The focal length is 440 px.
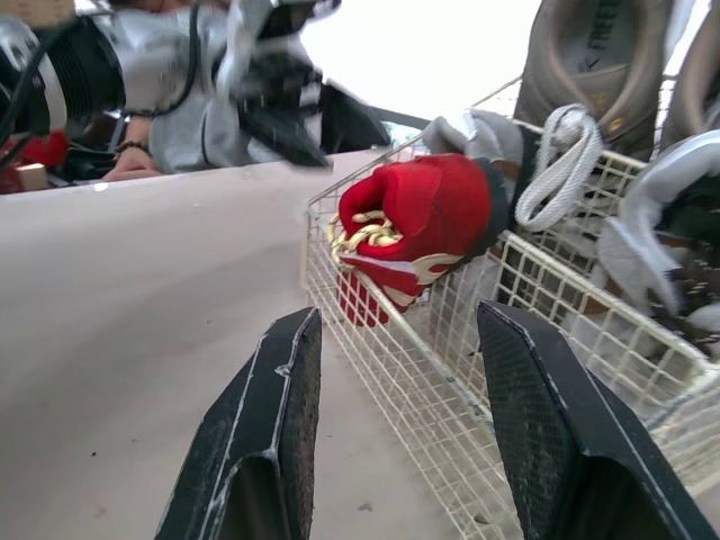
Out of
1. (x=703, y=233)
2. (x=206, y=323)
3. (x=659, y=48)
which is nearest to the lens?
(x=703, y=233)

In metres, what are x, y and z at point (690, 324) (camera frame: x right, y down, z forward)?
(0.128, 0.020, 0.168)

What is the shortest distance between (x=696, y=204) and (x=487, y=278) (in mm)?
124

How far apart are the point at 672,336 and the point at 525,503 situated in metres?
0.13

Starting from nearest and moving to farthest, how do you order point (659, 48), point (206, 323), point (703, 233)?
1. point (703, 233)
2. point (659, 48)
3. point (206, 323)

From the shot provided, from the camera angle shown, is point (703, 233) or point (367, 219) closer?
point (703, 233)

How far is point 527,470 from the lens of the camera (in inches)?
2.82

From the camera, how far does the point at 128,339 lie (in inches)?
13.03

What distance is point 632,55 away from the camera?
0.24 meters

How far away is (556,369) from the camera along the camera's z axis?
0.223 ft

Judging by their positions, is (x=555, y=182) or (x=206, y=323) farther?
(x=206, y=323)

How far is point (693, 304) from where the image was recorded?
16.7 cm

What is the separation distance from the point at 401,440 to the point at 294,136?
0.21m

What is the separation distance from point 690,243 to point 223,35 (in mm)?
292

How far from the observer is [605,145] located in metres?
0.25

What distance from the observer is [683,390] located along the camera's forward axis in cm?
16.1

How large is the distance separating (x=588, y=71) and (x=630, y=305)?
14.8 cm

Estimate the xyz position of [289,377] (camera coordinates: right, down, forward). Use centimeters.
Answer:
(-1.1, 1.7, 6.9)

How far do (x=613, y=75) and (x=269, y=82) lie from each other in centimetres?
21.0

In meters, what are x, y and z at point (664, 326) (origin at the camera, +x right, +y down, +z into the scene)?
(0.122, 0.022, 0.173)

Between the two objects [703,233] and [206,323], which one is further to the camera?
[206,323]

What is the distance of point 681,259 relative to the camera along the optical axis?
0.17 meters

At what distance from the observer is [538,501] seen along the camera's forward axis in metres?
0.07
